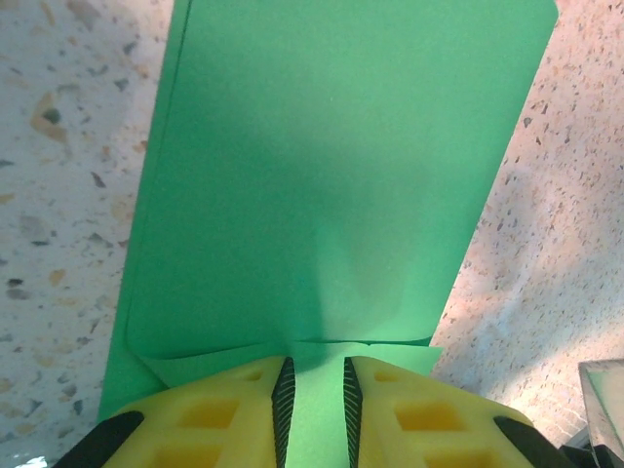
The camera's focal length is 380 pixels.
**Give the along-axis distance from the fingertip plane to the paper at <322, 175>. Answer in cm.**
1.1 centimetres.

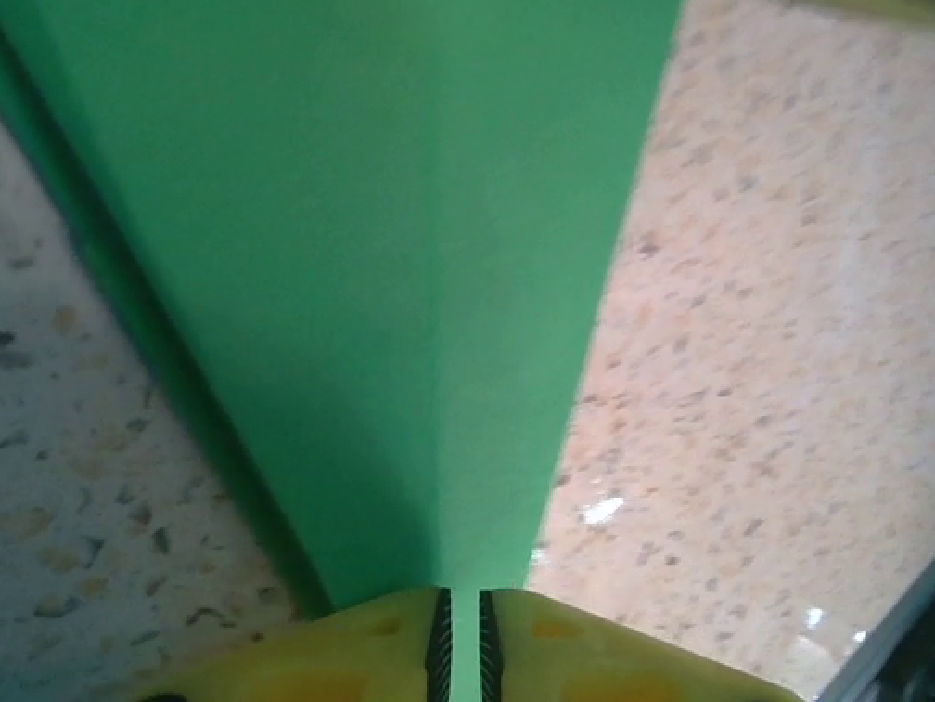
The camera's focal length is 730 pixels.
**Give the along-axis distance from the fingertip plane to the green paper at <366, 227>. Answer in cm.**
1.2 centimetres.

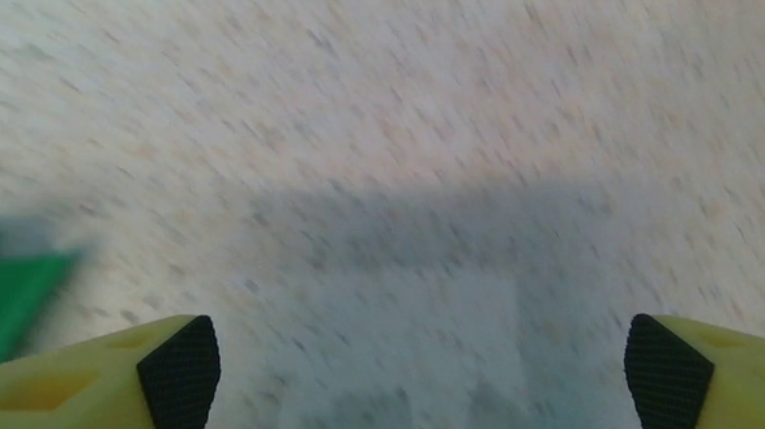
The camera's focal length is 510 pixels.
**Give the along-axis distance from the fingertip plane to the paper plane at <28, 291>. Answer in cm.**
4.0 centimetres.

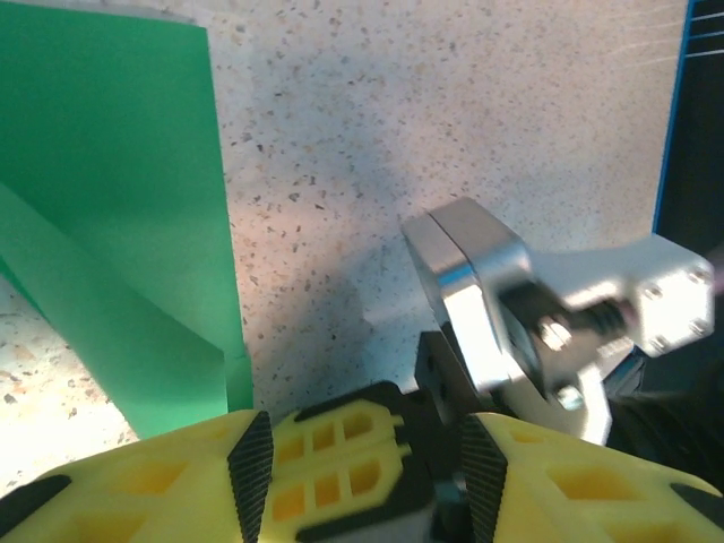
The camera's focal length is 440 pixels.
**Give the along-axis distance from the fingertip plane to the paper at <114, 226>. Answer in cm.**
4.2 centimetres.

